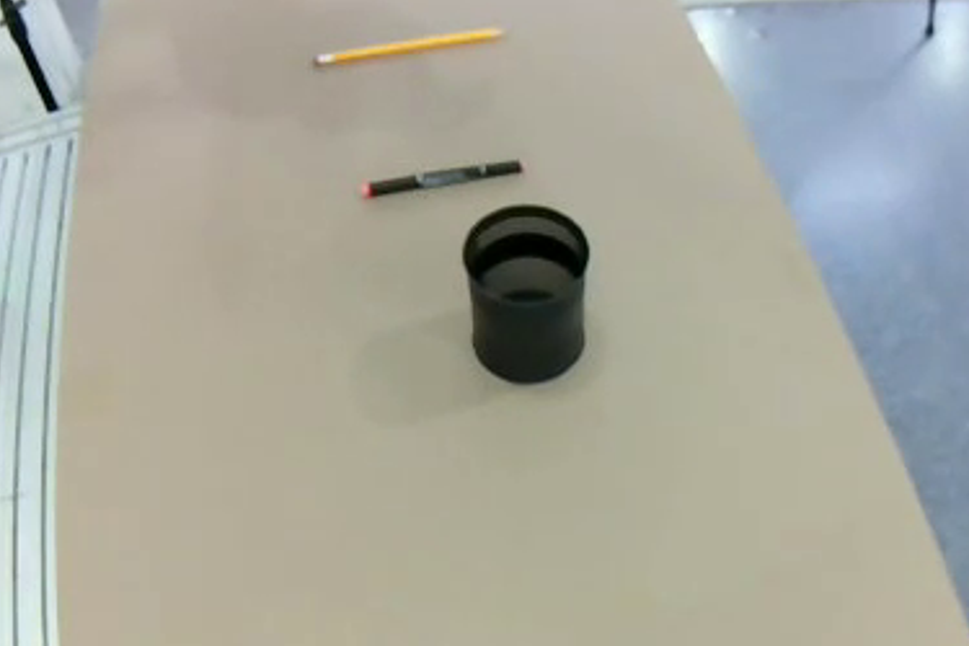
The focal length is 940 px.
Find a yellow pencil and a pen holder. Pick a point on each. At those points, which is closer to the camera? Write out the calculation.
Yellow pencil: pixel (466, 37), depth ≈ 83.6 cm
Pen holder: pixel (523, 251), depth ≈ 62.8 cm
Comparison: 62.8 < 83.6
Closer: pen holder
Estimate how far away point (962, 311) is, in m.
1.856
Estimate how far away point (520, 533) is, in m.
0.614
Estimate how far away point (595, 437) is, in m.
0.645
